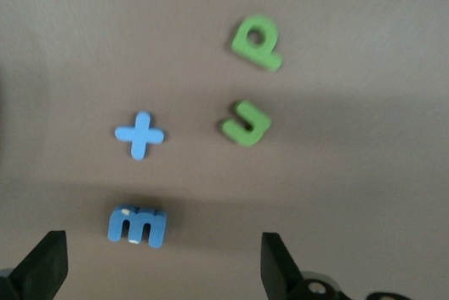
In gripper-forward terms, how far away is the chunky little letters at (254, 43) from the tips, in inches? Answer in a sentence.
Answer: Measured along the approach axis, the fingertips are short of the chunky little letters at (254, 43) by 1.9 inches.
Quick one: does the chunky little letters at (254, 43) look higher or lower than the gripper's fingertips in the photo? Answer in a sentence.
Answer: The chunky little letters at (254, 43) is higher in the photo.
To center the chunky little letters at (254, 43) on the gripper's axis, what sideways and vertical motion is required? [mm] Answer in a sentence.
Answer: In the end effector's frame, pointing the fingers straight at the chunky little letters at (254, 43) calls for a shift of 53 millimetres right and 109 millimetres up.
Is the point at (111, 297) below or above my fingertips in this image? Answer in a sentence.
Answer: In the image, the point at (111, 297) is below the fingertips.
